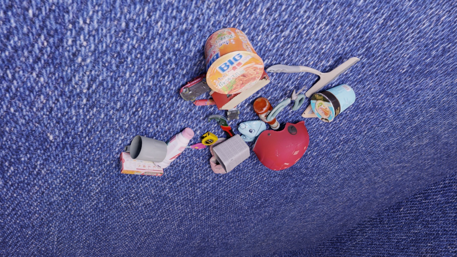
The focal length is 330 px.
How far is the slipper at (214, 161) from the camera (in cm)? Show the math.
Edge pixels: (218, 138), (218, 173)
Physical size across the view ≈ 14.6 cm
Apparent size = 173 - 138 = 35 px
Distance from the camera = focal length · physical size / apparent size = 330 · 14.6 / 35 = 137.7 cm
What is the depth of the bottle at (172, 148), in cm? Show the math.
Edge pixels: (191, 128), (157, 165)
Physical size across the view ≈ 18.3 cm
Apparent size = √((191 - 157)² + (165 - 128)²) = 50 px
Distance from the camera = focal length · physical size / apparent size = 330 · 18.3 / 50 = 120.8 cm
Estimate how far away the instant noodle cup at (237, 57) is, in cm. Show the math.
Edge pixels: (233, 28), (233, 94)
Physical size across the view ≈ 17.2 cm
Apparent size = 94 - 28 = 66 px
Distance from the camera = focal length · physical size / apparent size = 330 · 17.2 / 66 = 86.0 cm
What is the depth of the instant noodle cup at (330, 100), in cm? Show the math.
Edge pixels: (312, 110), (355, 95)
Physical size across the view ≈ 15.6 cm
Apparent size = √((355 - 312)² + (110 - 95)²) = 46 px
Distance from the camera = focal length · physical size / apparent size = 330 · 15.6 / 46 = 111.9 cm
